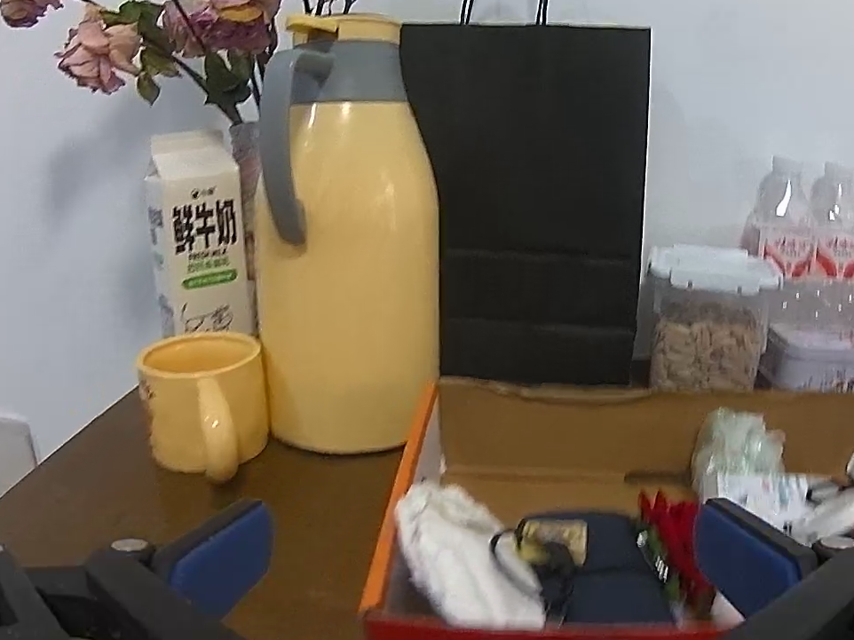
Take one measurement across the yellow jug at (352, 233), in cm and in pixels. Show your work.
True size ≈ 13.4 cm
Edges: (254, 233), (438, 233)
Size in the image = 438 - 254 = 184 px
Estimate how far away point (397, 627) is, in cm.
21.7
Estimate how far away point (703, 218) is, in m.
0.66
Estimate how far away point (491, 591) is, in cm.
25.3
